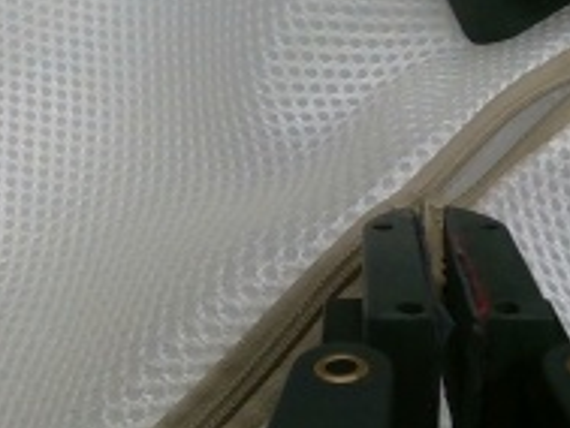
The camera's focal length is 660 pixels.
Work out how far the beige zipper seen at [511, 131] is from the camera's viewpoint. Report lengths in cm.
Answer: 16.5
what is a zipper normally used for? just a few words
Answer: fastening and unfastening fabric edges
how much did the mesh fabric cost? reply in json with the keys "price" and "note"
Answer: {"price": null, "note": "can't tell the price from the photo"}
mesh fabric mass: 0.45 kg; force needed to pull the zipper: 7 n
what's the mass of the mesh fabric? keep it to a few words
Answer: 0.45 kg
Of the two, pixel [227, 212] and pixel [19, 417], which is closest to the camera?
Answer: pixel [19, 417]
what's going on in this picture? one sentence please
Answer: a black gripper is positioned over a tan zipper that runs diagonally across some white mesh fabric.
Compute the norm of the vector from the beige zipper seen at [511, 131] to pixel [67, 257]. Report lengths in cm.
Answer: 12.5
